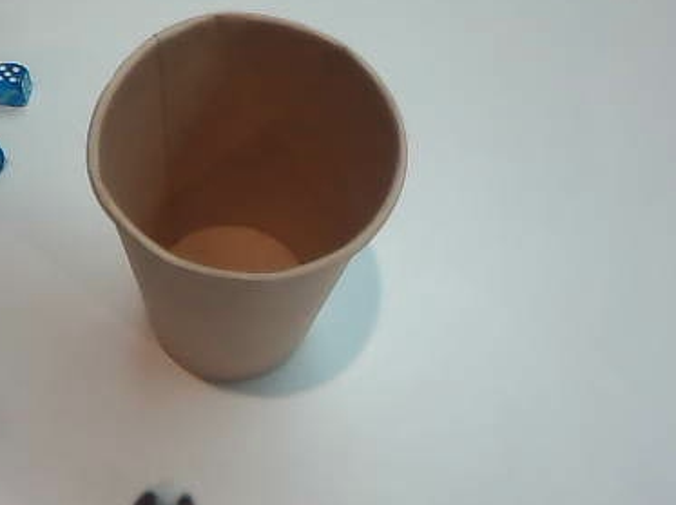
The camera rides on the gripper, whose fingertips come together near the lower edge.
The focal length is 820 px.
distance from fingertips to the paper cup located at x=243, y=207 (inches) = 7.1
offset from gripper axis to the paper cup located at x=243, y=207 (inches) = right: 0.2, then down: 2.8
